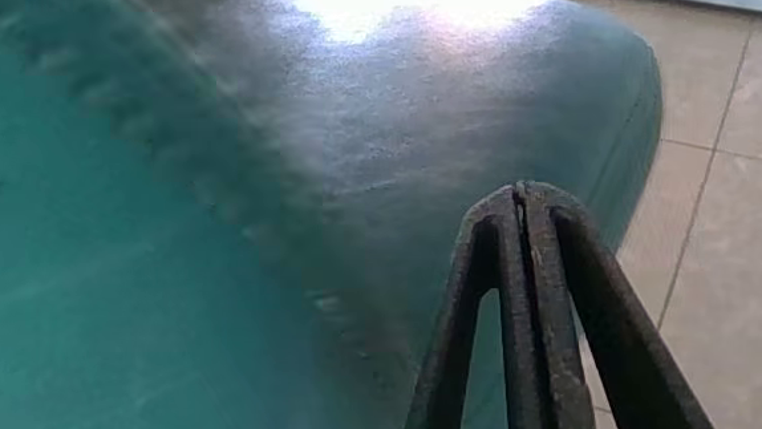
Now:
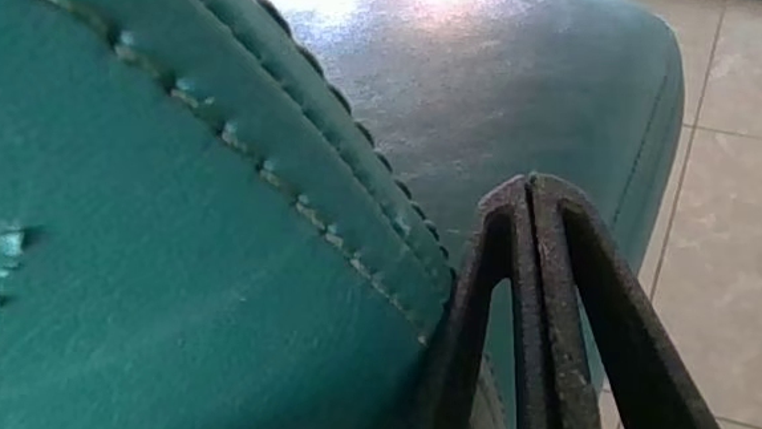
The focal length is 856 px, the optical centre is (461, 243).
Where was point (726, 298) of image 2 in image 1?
[737, 322]
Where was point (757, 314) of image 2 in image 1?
out of view
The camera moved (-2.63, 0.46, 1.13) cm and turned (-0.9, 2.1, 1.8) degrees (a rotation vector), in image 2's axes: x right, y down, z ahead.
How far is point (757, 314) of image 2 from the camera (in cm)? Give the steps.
Same point in image 1: out of view, so can't triangulate
Depth ~ 111.9 cm
